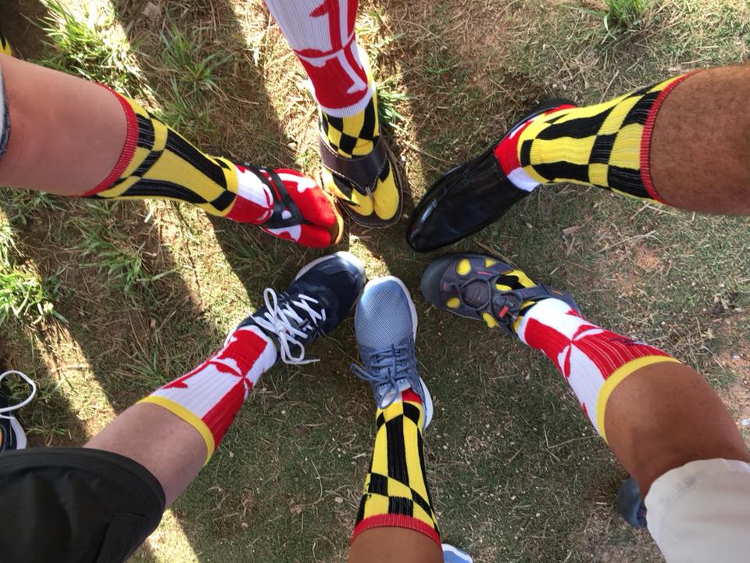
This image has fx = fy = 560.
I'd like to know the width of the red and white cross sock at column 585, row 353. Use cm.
8.0 cm
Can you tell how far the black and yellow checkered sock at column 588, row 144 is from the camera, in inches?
25.1 in
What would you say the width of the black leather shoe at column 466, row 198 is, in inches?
4.1 in
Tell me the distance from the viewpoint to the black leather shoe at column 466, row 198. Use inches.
34.1 in
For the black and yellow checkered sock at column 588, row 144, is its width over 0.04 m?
Yes
